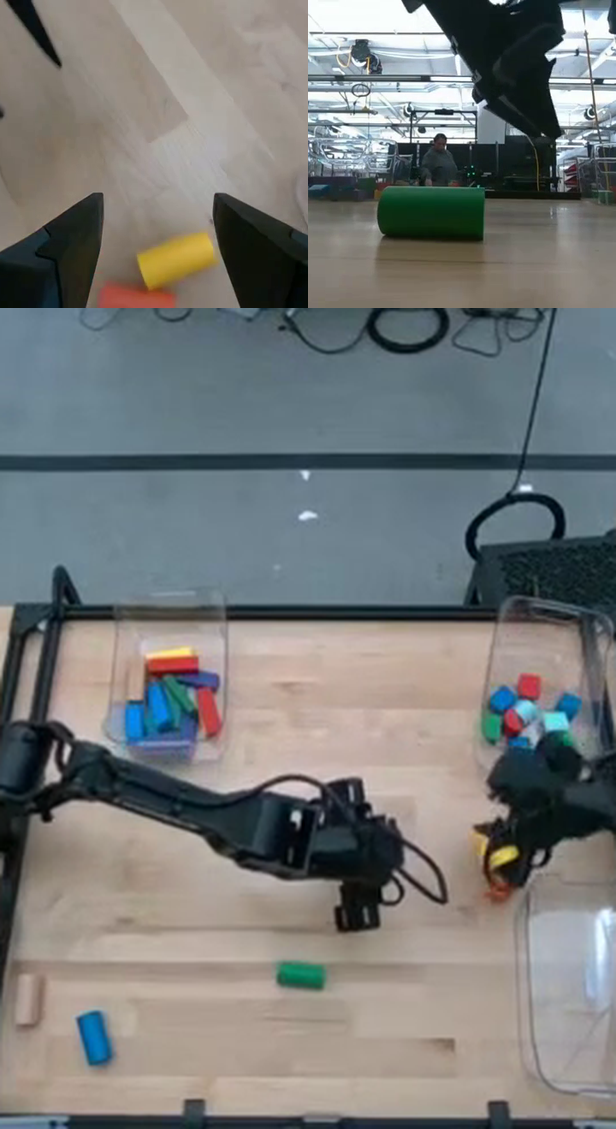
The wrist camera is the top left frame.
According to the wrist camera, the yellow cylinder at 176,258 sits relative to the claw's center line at 3.8 in down.
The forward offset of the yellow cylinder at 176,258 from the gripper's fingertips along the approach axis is 3.2 in.
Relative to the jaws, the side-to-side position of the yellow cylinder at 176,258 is 0.9 in right.
